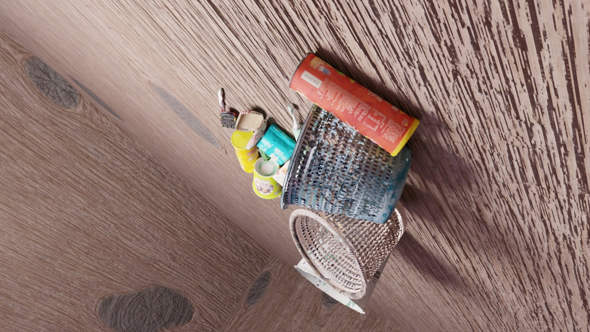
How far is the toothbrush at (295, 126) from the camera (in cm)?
101.1
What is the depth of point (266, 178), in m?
1.31
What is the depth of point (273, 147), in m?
1.10
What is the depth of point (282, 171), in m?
1.14
